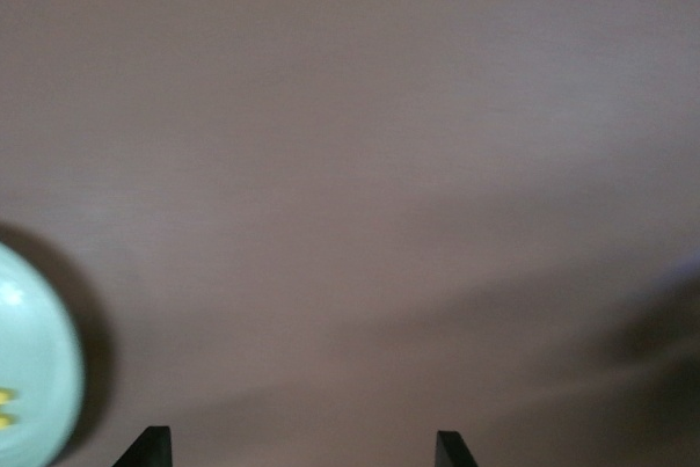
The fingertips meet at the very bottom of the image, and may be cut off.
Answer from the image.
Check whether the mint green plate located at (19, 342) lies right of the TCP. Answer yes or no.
No.

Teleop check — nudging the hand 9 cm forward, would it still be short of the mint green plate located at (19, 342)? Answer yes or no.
Yes.

